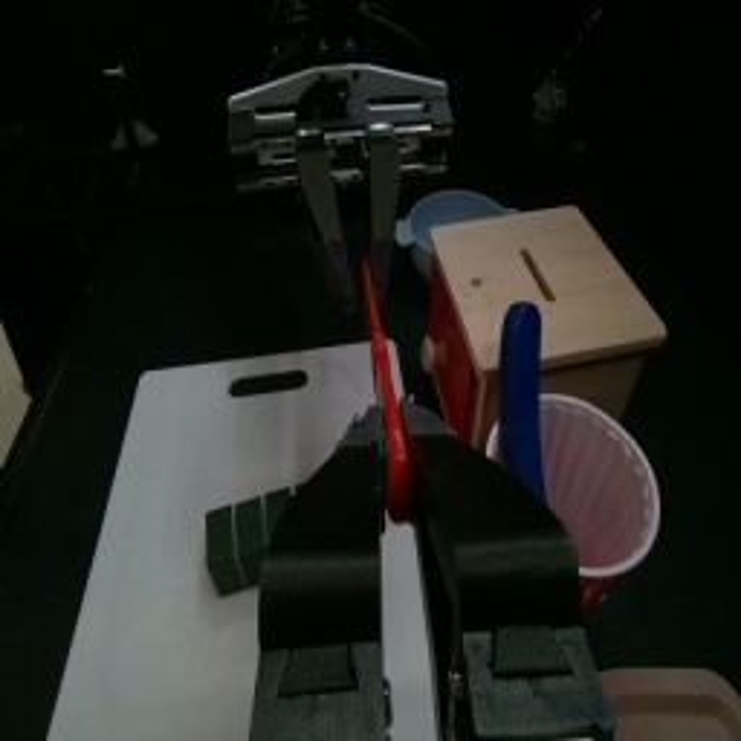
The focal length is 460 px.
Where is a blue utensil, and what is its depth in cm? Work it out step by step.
Position in the image: (519, 348)
Opposite edges: (500, 400), (538, 399)
Size in the image = √((538 − 500)² + (400 − 399)²) = 38 px
Actual size ≈ 2.5 cm
Depth = focal length × actual size ÷ size in the image = 460 × 2.5 ÷ 38 = 30.3 cm
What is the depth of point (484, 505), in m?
0.08
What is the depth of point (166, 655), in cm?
32.6
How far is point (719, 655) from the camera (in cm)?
31.5
